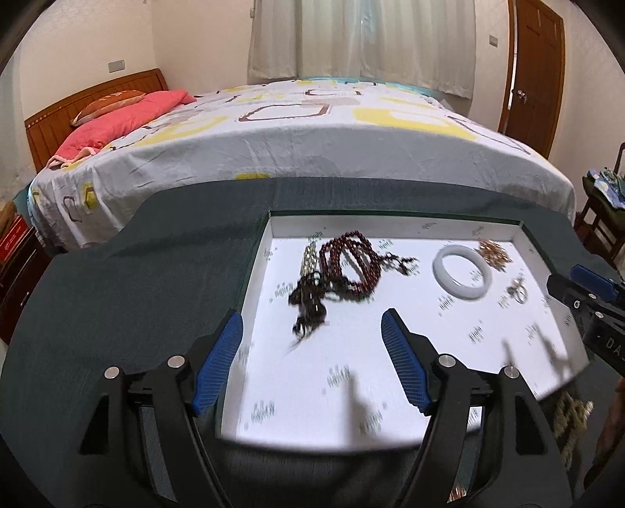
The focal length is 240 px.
### In three-dimensional space, how far apart are the spot at pixel (285,187) and the spot at pixel (115,290)?
289 millimeters

### Report the depth value at the spot at pixel (285,187).
370 millimeters

### What's the depth of the spot at pixel (323,222) in this frame?
248 millimeters

